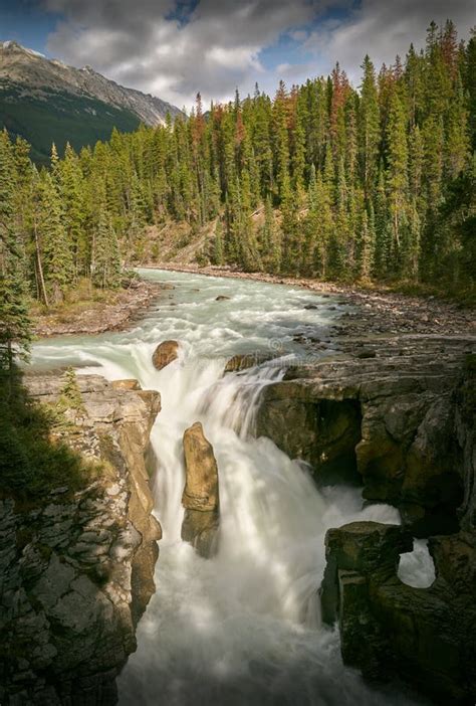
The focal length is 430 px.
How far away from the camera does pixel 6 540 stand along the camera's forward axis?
345 inches

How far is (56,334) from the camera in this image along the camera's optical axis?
103 ft

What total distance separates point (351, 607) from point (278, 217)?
73607 millimetres

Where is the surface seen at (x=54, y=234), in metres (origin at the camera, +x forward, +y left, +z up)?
(37.75, 16.05, 10.33)

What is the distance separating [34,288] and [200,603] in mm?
36961

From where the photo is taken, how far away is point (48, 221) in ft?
123

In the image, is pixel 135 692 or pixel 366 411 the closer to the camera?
pixel 135 692

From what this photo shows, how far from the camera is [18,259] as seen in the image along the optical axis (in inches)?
1201

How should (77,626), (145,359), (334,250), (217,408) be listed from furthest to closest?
(334,250)
(145,359)
(217,408)
(77,626)

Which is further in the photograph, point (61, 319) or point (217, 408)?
point (61, 319)

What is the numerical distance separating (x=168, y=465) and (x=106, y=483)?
4.02 meters

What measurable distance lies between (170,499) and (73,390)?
4.78 m

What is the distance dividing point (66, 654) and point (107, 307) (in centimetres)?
3438

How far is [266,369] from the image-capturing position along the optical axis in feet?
62.0

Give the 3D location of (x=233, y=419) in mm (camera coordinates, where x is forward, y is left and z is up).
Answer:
(16578, 174, -2568)

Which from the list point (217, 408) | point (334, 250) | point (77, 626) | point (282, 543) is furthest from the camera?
point (334, 250)

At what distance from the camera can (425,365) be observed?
51.9ft

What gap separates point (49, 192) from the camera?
37.7 meters

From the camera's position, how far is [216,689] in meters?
9.61

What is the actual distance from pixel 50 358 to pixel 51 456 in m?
13.7

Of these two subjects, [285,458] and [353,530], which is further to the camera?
[285,458]

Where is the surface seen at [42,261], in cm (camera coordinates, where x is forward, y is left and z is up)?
(3894, 1764, 821)

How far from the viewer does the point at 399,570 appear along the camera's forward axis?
10.7 metres
